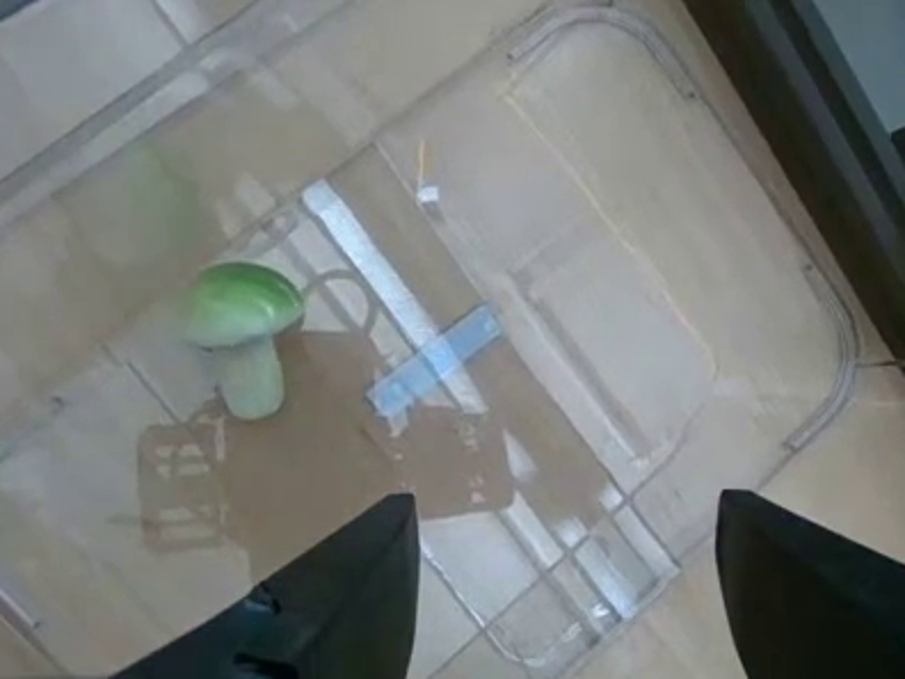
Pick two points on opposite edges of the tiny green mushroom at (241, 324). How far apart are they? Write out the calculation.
Physical size ≈ 3.4 cm
Edges: (225, 401), (255, 265)
Size in pixels = sqrt((255 - 225)^2 + (401 - 265)^2) = 139 px
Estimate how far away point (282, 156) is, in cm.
18.9
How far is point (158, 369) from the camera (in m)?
0.183
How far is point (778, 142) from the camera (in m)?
0.222
